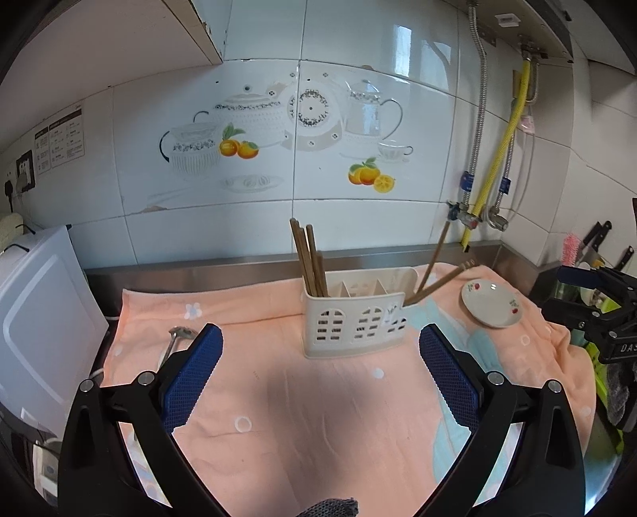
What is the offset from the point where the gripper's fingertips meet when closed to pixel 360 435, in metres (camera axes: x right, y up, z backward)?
(0.057, -0.221, -0.149)

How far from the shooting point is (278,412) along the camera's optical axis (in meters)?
0.307

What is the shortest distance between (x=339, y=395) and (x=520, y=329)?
472mm

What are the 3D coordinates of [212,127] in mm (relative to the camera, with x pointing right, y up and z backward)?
(-173, 207, -326)

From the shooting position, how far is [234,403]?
12.14 inches

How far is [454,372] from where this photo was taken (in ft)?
0.250

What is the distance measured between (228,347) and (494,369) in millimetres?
522

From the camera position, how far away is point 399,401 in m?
0.330

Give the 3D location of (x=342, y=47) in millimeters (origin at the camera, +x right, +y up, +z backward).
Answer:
(36, 353, -299)

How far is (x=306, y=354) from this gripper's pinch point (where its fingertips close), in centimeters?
30.9

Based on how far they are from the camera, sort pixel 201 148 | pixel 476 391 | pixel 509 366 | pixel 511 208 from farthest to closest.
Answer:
pixel 511 208 > pixel 509 366 > pixel 201 148 > pixel 476 391

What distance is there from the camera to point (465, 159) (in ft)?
1.525

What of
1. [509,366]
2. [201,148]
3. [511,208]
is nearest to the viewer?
[201,148]

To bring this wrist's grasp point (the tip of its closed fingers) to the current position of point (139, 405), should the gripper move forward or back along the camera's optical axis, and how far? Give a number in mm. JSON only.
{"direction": "back", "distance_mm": 79}

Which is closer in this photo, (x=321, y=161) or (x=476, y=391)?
(x=476, y=391)

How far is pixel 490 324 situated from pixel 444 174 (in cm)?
36.1

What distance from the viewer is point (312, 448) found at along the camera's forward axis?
0.260 metres

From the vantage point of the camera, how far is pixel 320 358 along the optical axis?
0.403m

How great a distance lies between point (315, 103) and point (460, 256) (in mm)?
515

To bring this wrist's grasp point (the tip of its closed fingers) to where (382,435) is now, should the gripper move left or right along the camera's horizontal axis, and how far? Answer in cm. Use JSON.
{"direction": "right", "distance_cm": 8.9}

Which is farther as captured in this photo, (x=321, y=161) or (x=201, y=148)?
(x=321, y=161)

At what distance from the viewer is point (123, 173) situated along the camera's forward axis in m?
0.310

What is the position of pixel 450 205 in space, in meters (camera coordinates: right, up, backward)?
(0.308, 0.124, -0.519)

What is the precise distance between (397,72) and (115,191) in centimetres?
56.3

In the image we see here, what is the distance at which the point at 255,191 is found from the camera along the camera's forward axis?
1.321 ft

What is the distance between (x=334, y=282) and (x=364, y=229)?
16.0 centimetres

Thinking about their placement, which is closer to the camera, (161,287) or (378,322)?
(378,322)
